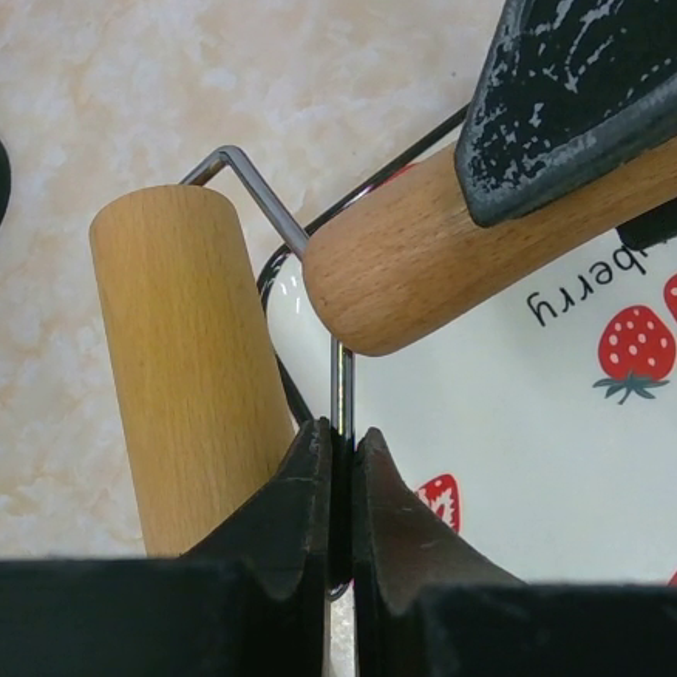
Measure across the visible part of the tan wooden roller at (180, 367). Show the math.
True size ≈ 3.7 cm
Edge pixels: (114, 380), (272, 351)
Size in the image = √((272 - 114)² + (380 - 351)²) = 161 px
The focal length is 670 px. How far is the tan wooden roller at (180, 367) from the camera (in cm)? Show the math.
Depth = focal length · true size / size in the image = 670 · 3.7 / 161 = 15.4 cm
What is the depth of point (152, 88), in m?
0.424
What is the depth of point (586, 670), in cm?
3.1
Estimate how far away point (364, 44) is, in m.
0.372
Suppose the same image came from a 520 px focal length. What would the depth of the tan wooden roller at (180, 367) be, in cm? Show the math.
Depth = focal length · true size / size in the image = 520 · 3.7 / 161 = 12.0 cm
